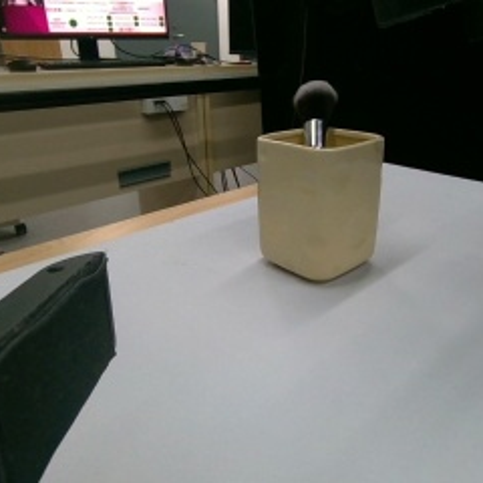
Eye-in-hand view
Not the length, the width: how wide is the cup? It may not be in the frame, in which case answer "can't see it".
9.8 cm
